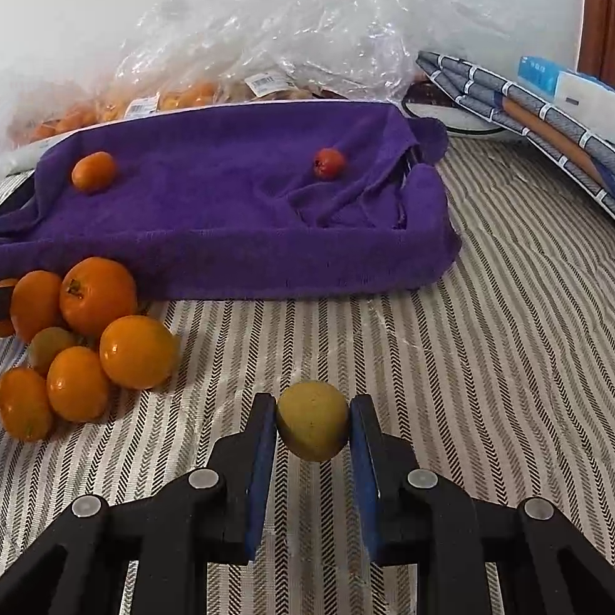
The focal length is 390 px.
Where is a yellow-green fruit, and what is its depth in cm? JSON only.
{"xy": [312, 420], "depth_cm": 10.6}
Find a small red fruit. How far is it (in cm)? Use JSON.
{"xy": [329, 163], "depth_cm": 25.4}
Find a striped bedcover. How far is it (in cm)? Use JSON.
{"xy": [556, 351], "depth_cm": 16.3}
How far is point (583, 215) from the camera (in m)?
0.245
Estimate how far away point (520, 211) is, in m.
0.248
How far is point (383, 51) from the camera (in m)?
0.310
